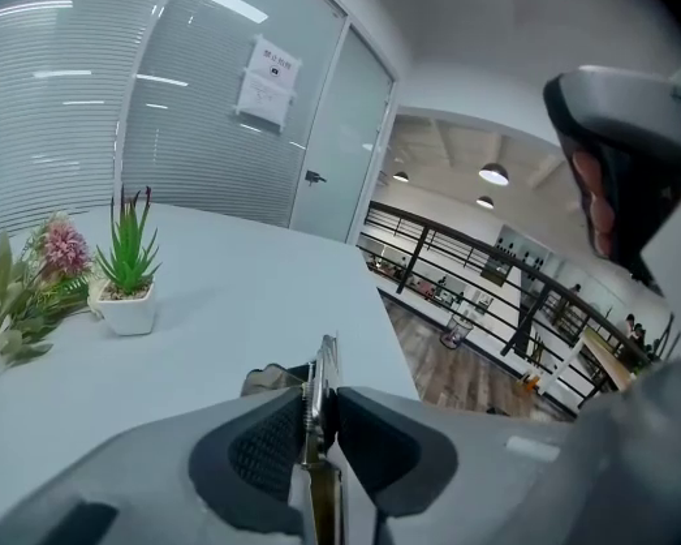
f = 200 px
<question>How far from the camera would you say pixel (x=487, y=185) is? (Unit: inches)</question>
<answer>About 193.4 inches from the camera.</answer>
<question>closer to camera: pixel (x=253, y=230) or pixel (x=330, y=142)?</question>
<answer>I'd say pixel (x=253, y=230).</answer>
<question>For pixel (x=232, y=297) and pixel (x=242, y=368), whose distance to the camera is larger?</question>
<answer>Probably pixel (x=232, y=297).</answer>
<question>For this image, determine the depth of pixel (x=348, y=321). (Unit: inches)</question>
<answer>About 10.9 inches.</answer>
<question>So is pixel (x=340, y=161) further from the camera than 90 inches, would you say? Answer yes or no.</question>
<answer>No</answer>
